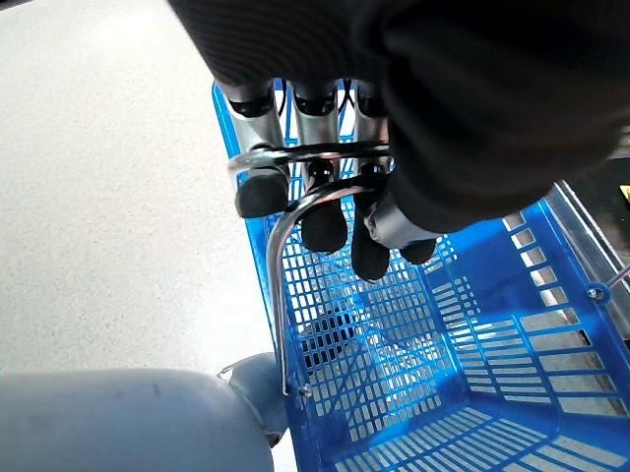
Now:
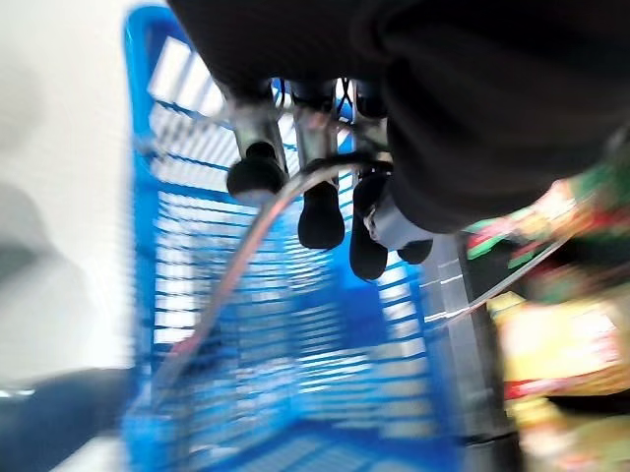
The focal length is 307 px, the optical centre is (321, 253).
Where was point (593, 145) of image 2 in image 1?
on the gripper
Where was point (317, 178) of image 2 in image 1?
moved
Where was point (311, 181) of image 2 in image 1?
moved
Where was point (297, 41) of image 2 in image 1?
on the gripper
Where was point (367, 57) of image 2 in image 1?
on the gripper
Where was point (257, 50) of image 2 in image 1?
on the gripper
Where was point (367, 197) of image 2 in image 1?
on the gripper
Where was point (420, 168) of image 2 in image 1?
on the gripper
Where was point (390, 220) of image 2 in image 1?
on the gripper
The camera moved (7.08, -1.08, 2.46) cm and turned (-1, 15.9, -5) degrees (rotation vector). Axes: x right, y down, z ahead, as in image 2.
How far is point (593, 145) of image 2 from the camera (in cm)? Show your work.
Same point in image 1: it moves with the camera, so can't triangulate
Depth by eye: about 5.3 cm
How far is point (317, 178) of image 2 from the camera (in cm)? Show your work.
Same point in image 1: it moved, so can't triangulate
Depth by eye: about 12.5 cm
